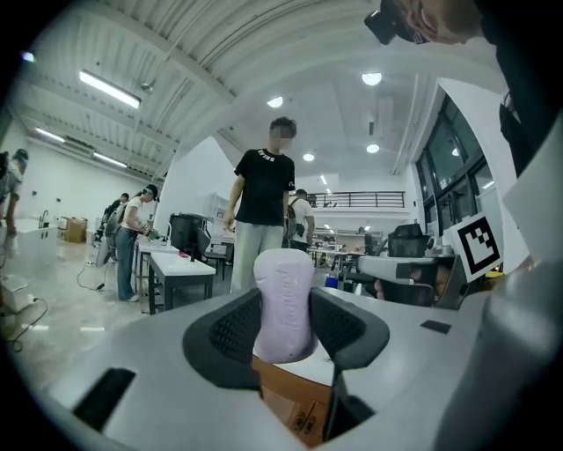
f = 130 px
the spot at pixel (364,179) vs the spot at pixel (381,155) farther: the spot at pixel (364,179)
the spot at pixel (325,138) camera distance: 4.7 m
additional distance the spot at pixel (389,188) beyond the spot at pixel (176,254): 3.9 m
